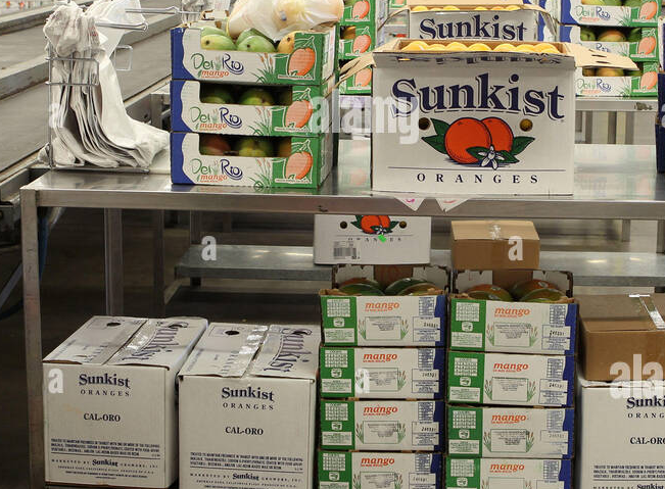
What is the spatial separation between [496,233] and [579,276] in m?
1.58

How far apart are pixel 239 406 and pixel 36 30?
17.9 feet

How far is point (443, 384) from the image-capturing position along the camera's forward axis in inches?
112

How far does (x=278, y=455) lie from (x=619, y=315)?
0.85 metres

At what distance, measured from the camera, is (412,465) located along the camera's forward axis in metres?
2.83

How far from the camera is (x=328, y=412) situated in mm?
2838

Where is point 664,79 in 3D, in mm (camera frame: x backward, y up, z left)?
(-3011, 406, -817)

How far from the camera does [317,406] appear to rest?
113 inches

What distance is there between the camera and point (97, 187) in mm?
2789

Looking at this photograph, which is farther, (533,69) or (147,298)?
(147,298)

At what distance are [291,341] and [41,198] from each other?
717 millimetres

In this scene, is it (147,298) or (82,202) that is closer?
(82,202)

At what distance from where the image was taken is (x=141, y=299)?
5.10 metres

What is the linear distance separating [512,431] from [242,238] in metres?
3.45

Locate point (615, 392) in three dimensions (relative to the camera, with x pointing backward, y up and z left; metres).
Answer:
(-2.77, -0.33, -0.63)

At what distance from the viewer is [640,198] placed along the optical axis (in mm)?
2649

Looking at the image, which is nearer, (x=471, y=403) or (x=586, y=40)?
(x=471, y=403)

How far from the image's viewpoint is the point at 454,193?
266cm

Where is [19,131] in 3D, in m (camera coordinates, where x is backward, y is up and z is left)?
(-3.96, 0.36, 1.00)

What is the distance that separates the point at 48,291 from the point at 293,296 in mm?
1037

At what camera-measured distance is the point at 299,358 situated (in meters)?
2.96
